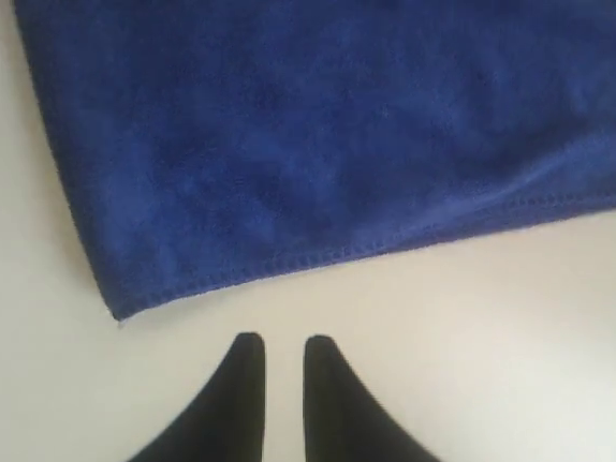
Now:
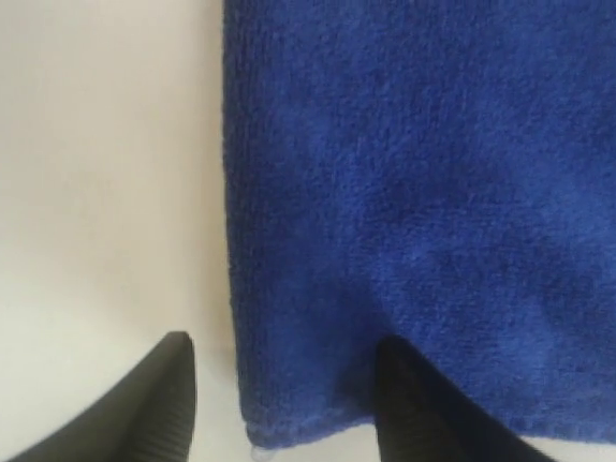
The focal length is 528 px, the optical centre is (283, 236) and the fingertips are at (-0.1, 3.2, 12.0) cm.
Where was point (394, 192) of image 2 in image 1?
[164, 151]
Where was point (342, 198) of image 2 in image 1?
[134, 160]
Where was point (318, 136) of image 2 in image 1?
[107, 125]
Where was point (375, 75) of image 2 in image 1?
[131, 87]
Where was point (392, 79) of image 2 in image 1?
[142, 88]
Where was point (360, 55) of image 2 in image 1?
[119, 76]
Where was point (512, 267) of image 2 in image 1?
[239, 181]
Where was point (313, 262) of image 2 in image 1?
[125, 201]
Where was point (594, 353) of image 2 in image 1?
[293, 218]
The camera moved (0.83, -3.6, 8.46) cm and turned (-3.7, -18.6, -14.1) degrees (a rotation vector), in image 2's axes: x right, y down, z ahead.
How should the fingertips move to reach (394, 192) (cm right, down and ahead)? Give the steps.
Same point in image 1: (164, 151)
Lens distortion: small
Corrected for the turn = (164, 151) rotated by (3.7, 18.6, 14.1) degrees = (364, 112)
Shift in y = 112 - 192 = -80 px
Pixels from centre = 112 - 236 = -124 px
Depth = (focal length · move down - pixels from centre · move ahead) / shift = (528 · (-3.6) - (-124) · 8.46) / (-80) = (-1900.8 - (-1049.04)) / (-80) = -851.76 / (-80) = 10.6 cm
Right of the camera = (x - centre x) · depth / focal length = (394 - 283) · 10.6 / 528 = 2.2 cm
Down from the camera = (y - centre y) · depth / focal length = (192 - 236) · 10.6 / 528 = -0.9 cm
Offset = (right, down, depth) - fingertips = (2.2, -0.9, 10.6) - (-0.1, 3.2, 12.0) = (2.3, -4.1, -1.4) cm
If I closed now, would that point be between the fingertips? no
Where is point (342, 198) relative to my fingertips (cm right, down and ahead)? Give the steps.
Same point in image 1: (134, 160)
Lens distortion: small
Corrected for the turn = (134, 160) rotated by (3.7, 18.6, 14.1) degrees = (333, 115)
Shift in y = 115 - 198 = -83 px
Pixels from centre = 115 - 236 = -121 px
Depth = (focal length · move down - pixels from centre · move ahead) / shift = (528 · (-3.6) - (-121) · 8.46) / (-83) = (-1900.8 - (-1023.66)) / (-83) = -877.14 / (-83) = 10.6 cm
Right of the camera = (x - centre x) · depth / focal length = (342 - 283) · 10.6 / 528 = 1.2 cm
Down from the camera = (y - centre y) · depth / focal length = (198 - 236) · 10.6 / 528 = -0.8 cm
Offset = (right, down, depth) - fingertips = (1.2, -0.8, 10.6) - (-0.1, 3.2, 12.0) = (1.3, -4.0, -1.4) cm
If I closed now, would that point be between the fingertips? no
